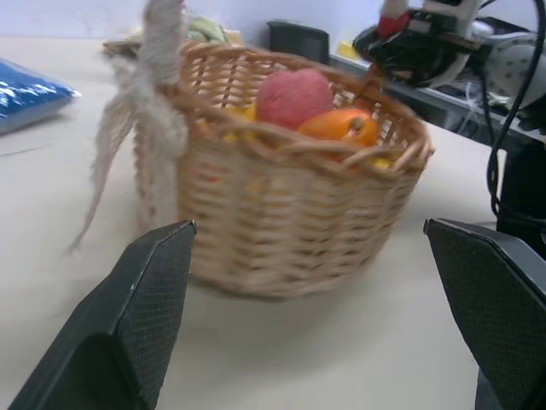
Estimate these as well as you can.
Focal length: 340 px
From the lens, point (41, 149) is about 310 millimeters away.
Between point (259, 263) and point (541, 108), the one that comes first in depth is point (259, 263).
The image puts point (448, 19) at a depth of 278 millimeters.
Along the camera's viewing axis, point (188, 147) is 152 millimeters out.
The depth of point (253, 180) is 154 millimeters.
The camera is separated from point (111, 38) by 682 millimeters.
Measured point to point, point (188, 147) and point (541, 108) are 345 millimeters apart.
